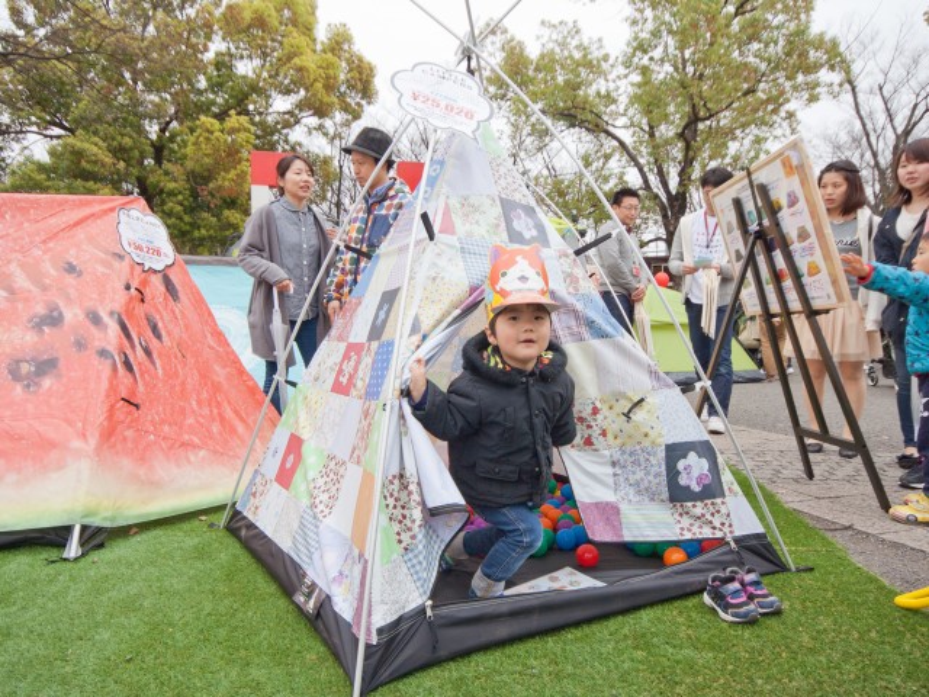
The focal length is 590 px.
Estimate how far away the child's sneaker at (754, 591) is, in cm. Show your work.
Edge pixels: (737, 567), (774, 614)
True size across the line of sight ≈ 21.6 cm
Size in the image = √((774 - 737)² + (614 - 567)²) = 60 px
Distance = focal length · true size / size in the image = 590 · 21.6 / 60 = 212.4 cm
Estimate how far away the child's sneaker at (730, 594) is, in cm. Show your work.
Edge pixels: (715, 573), (745, 624)
True size across the line of sight ≈ 21.2 cm
Size in the image = √((745 - 715)² + (624 - 573)²) = 59 px
Distance = focal length · true size / size in the image = 590 · 21.2 / 59 = 212.0 cm
